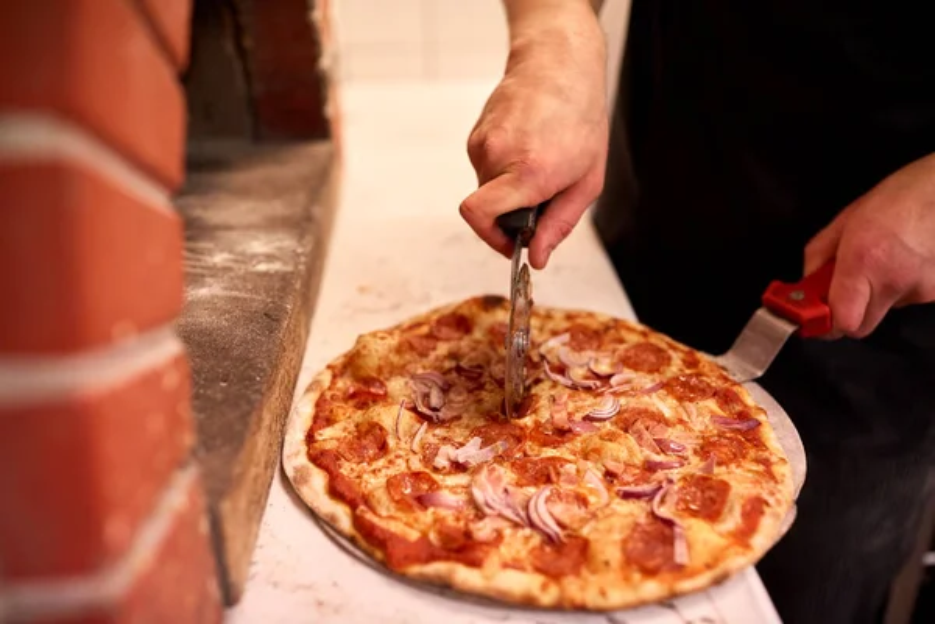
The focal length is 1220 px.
1. Judge whether the pizza seen at (546, 475) lies more than 200 cm away from the camera.
No
2. Please identify which of the spot at pixel (78, 381) and the pizza cutter seen at (518, 303) is nearest the camera.
The spot at pixel (78, 381)
3. How long would a straight line from the pizza cutter seen at (518, 303) to the pizza seen at (546, 475) be in centimeters?
11.3 cm
4. Looking at this photo, what's the depth of the spot at pixel (770, 41) in centimeters?
87.0 cm
5. How far is it from the spot at pixel (42, 450) over to the spot at pixel (770, 41) in centimeters?
59.5 cm
6. Let me check the distance from the spot at pixel (78, 381) to the spot at pixel (226, 262). (in centimeters)
39.2 cm
7. distance from camera to the spot at pixel (226, 262) in centimeters?
88.1 cm
